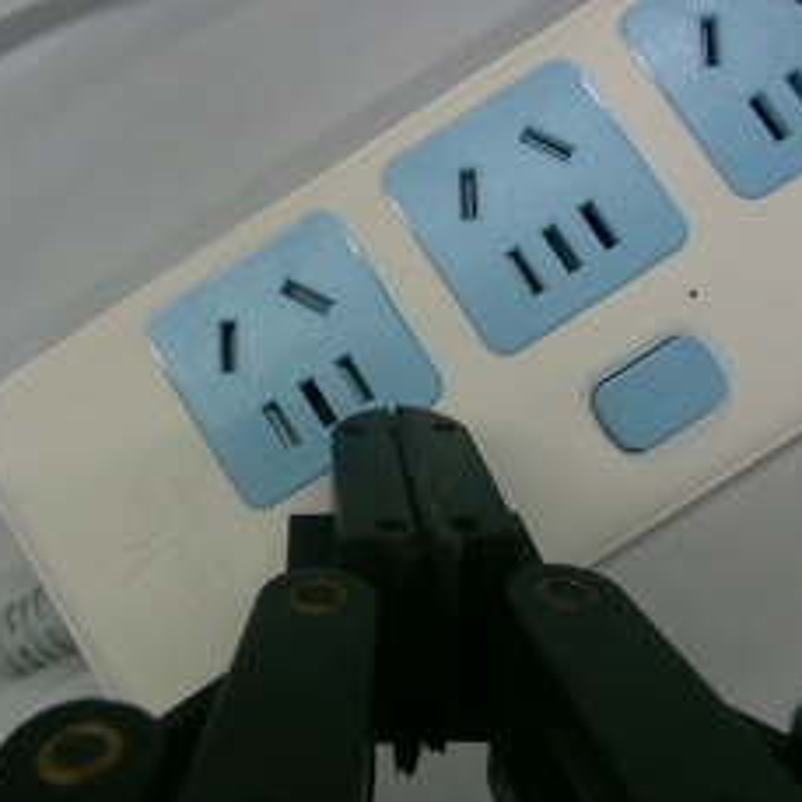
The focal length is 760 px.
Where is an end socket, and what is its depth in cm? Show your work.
Pixel: (292, 351)
Edge pixels: (196, 420), (388, 297)
Apparent span = sqrt((388 - 196)^2 + (420 - 297)^2) = 228 px
Real span: about 3.4 cm
Depth = focal length * real span / apparent span = 760 * 3.4 / 228 = 11.3 cm
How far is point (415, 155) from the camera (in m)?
0.114
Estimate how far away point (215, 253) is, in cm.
11.5
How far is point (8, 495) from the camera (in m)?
0.115
